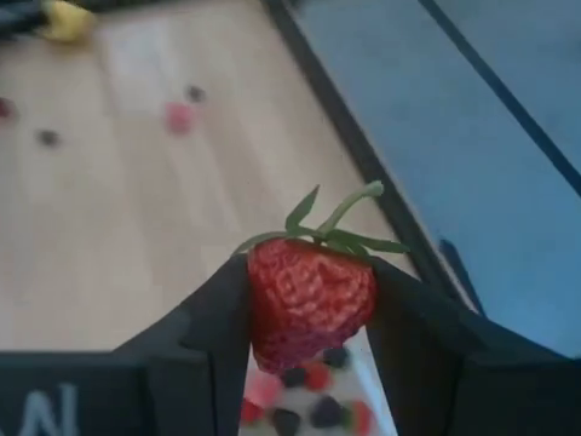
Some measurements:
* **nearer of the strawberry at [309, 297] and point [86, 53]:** The strawberry at [309, 297]
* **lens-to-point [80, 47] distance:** 18 in
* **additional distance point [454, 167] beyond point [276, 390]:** 46 in
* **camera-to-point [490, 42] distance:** 70 in
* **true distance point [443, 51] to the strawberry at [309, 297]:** 76 in
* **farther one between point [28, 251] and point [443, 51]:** Point [443, 51]
